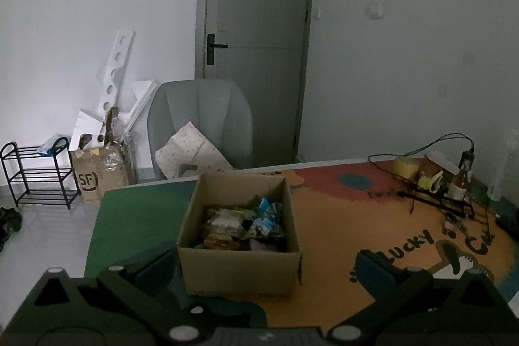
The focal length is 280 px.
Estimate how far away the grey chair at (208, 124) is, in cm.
120.4
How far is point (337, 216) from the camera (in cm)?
57.2
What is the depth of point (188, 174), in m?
1.068
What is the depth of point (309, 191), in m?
0.659
